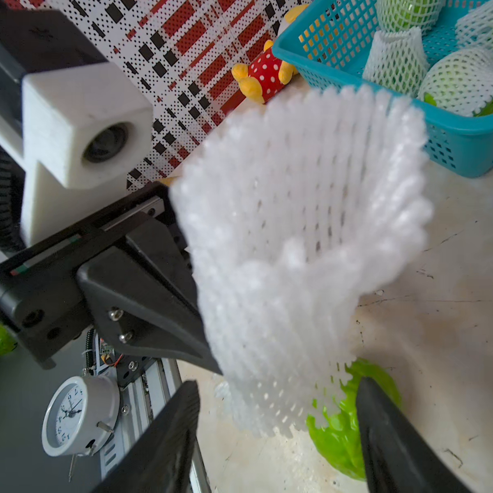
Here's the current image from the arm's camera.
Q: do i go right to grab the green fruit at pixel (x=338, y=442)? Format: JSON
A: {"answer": true}
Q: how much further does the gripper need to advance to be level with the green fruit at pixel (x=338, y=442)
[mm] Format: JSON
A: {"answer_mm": 50}
